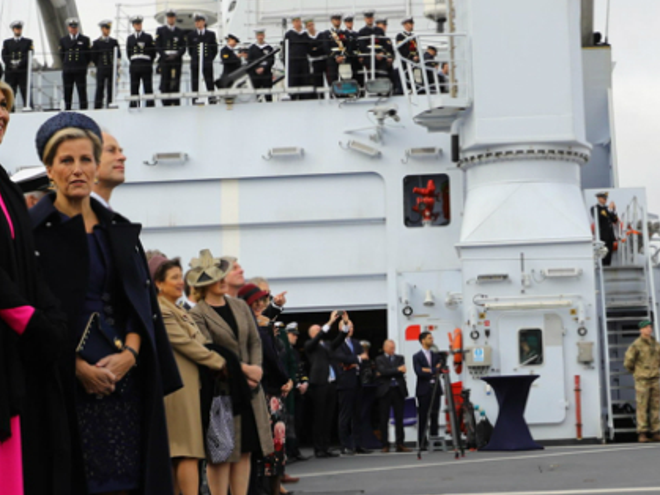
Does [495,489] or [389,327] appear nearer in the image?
[495,489]

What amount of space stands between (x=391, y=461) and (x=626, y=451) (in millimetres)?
2589

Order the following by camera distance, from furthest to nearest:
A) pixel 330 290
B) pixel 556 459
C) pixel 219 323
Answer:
pixel 330 290 > pixel 556 459 > pixel 219 323

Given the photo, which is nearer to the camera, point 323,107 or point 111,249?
point 111,249

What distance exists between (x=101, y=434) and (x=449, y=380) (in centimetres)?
1229

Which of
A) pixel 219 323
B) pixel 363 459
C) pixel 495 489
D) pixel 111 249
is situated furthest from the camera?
pixel 363 459

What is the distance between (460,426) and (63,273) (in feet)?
41.4

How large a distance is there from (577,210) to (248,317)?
34.5 ft

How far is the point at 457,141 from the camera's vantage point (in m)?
18.6

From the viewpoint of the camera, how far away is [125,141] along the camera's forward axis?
1920 cm

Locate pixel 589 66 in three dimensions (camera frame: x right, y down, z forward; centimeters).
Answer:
(420, -291, 2143)

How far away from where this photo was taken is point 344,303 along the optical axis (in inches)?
731

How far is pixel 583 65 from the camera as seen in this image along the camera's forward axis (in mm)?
21519

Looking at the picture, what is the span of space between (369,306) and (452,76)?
11.1ft

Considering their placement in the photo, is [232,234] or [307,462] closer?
[307,462]

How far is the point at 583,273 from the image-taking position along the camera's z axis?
1715cm

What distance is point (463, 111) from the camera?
17.8 m

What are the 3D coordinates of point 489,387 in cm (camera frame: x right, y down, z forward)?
(200, 175, 1665)

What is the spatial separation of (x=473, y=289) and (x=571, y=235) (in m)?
1.47

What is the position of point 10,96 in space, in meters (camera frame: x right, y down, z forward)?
(-0.93, -0.44, 3.99)

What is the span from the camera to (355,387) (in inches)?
692

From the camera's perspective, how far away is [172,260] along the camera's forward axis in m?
6.88

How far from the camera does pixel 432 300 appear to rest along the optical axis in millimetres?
18232
